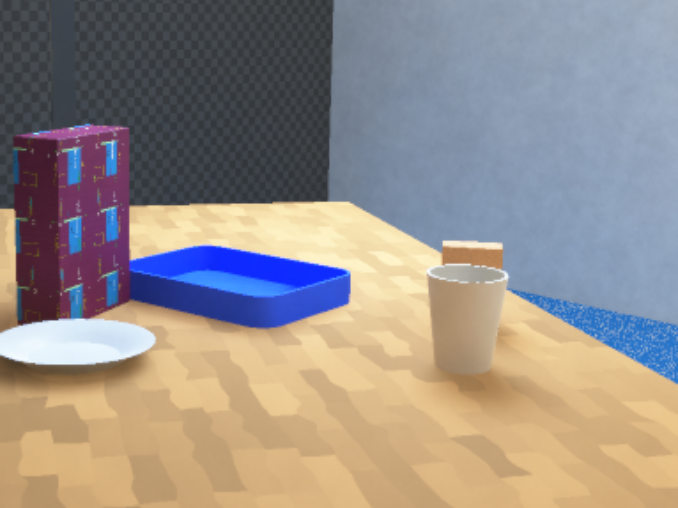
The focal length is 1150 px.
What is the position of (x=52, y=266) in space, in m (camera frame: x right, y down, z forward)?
(-0.328, 0.014, 1.302)

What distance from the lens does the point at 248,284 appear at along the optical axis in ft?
5.117

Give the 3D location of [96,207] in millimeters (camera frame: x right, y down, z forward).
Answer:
(-289, -55, 1360)

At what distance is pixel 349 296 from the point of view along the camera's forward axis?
58.71 inches

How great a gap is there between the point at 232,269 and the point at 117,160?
0.286 meters

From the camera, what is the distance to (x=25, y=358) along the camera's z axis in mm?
1192

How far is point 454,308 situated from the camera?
3.913 ft

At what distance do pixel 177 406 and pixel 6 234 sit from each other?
0.884 metres

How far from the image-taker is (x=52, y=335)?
4.136 feet

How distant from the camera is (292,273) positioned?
5.099 feet

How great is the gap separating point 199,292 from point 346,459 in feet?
1.566

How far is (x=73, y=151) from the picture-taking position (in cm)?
130.1

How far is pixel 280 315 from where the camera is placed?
1.366 meters

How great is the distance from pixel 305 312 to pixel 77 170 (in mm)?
324

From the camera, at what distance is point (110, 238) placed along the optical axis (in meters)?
1.398

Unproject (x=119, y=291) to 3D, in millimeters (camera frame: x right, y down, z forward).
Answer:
(-275, 47, 1431)
